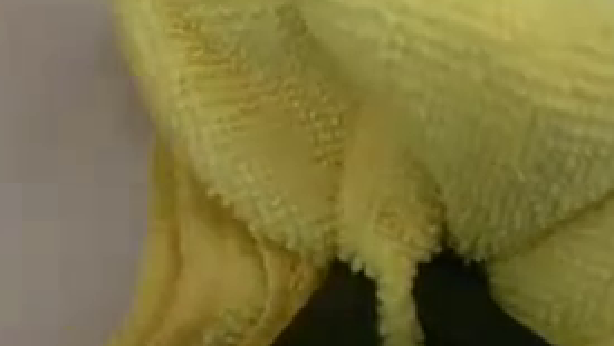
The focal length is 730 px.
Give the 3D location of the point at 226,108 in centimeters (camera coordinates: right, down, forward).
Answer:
(-1.1, -0.9, 10.0)

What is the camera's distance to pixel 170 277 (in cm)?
10.9

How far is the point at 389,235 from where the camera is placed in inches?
3.83

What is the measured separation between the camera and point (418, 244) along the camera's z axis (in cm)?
9.8

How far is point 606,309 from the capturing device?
0.306 feet

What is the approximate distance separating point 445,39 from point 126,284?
0.199 feet

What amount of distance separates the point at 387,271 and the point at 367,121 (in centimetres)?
2.0

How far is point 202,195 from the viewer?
106 mm

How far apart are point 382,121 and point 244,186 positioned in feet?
0.07

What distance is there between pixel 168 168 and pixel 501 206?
5.0cm

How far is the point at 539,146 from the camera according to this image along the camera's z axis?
8.9cm

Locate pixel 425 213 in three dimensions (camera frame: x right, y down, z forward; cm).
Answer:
(1.6, 0.5, 9.7)

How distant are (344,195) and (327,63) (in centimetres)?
1.8

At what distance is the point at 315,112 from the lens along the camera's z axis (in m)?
0.10

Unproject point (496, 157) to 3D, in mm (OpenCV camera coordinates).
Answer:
(24, -2, 91)

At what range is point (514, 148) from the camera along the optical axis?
0.09 metres

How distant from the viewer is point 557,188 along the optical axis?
0.09 meters
